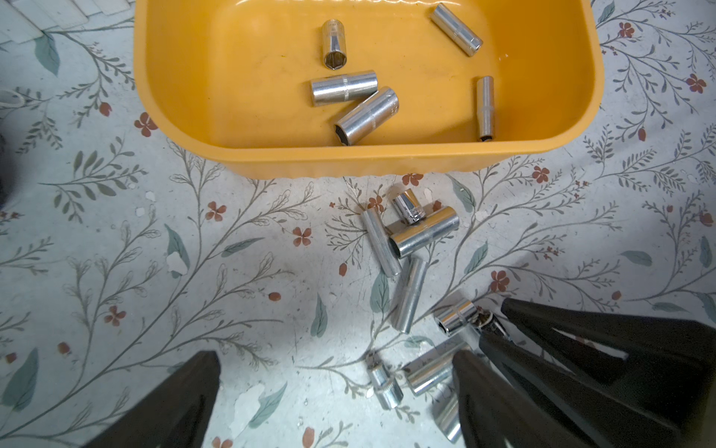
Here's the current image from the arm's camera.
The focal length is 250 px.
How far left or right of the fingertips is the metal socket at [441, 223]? Approximately 68 mm to the right.
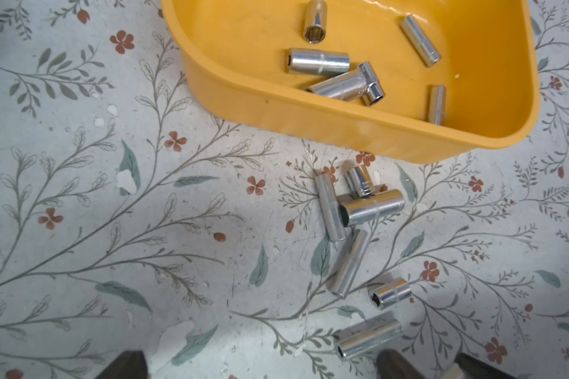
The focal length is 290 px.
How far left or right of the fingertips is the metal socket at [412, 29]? Approximately 125 mm to the right.
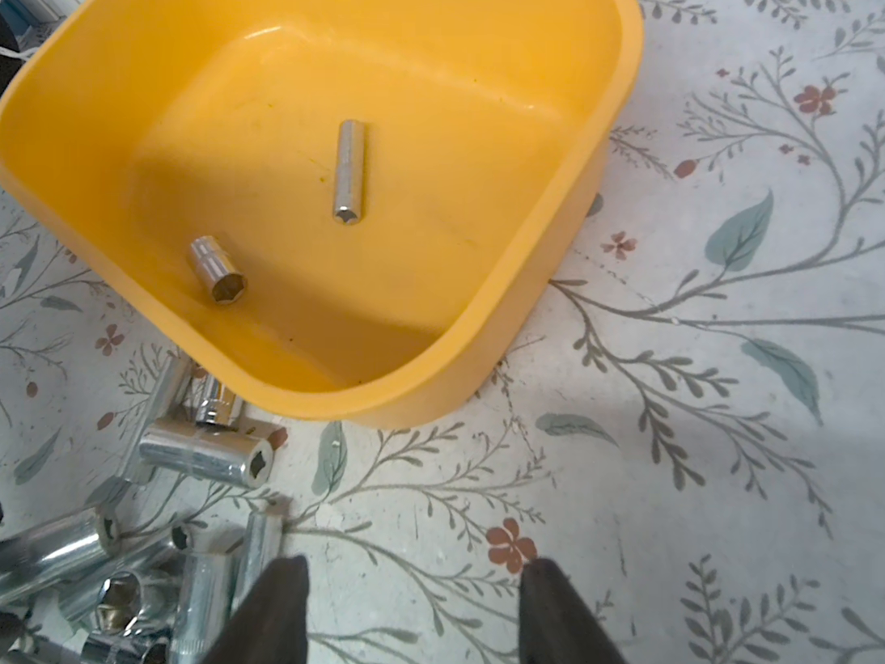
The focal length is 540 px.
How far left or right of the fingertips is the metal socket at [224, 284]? Approximately 78 mm to the left.
